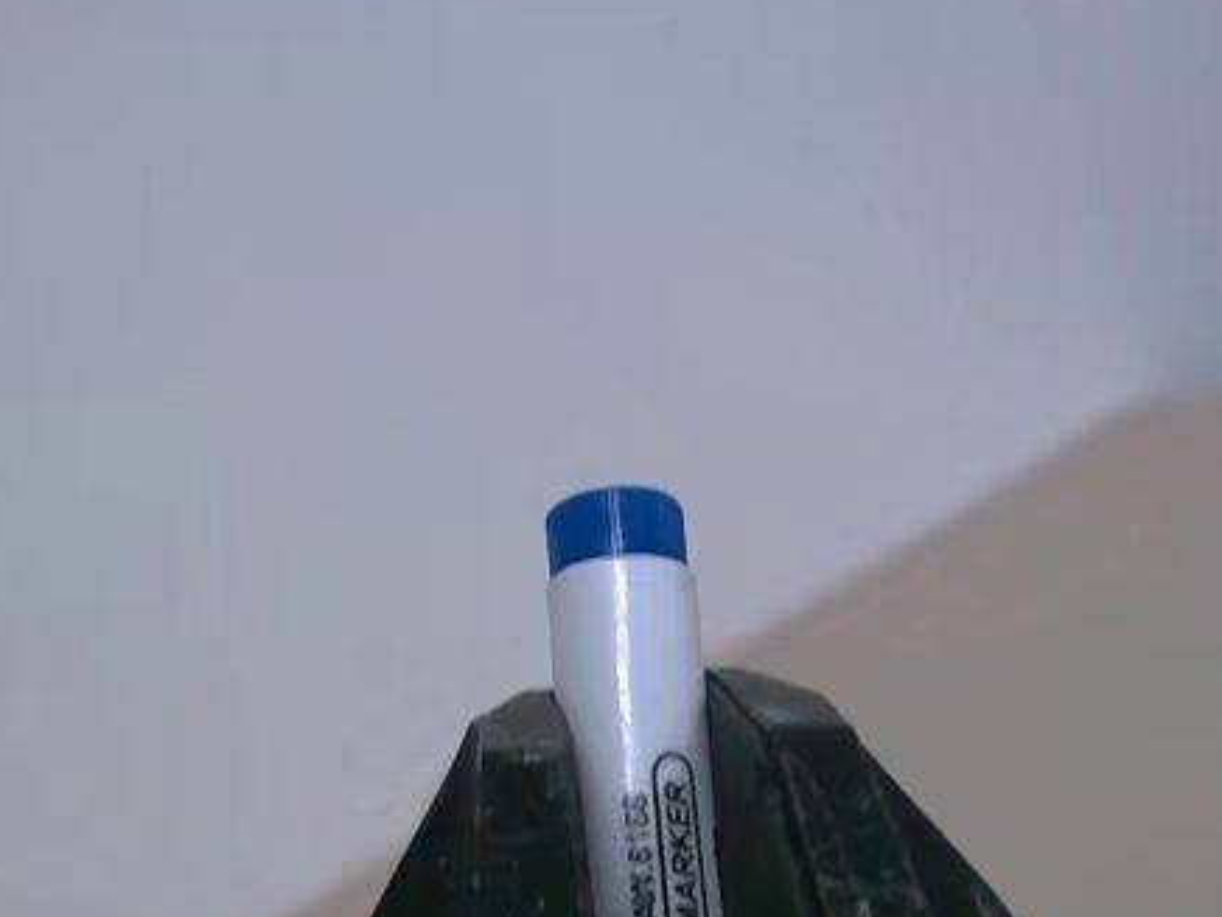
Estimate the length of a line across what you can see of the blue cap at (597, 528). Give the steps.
Physical span ≈ 1.3 cm
Endpoints: (546, 533), (683, 521)
Apparent span = √((683 - 546)² + (533 - 521)²) = 138 px
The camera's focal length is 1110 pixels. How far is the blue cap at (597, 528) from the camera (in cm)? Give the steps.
Distance from the camera = focal length · physical span / apparent span = 1110 · 1.3 / 138 = 10.5 cm
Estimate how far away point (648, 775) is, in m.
0.089
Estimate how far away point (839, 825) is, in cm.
7.1
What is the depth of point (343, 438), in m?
0.521
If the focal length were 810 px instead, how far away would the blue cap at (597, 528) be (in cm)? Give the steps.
Distance from the camera = focal length · physical span / apparent span = 810 · 1.3 / 138 = 7.6 cm
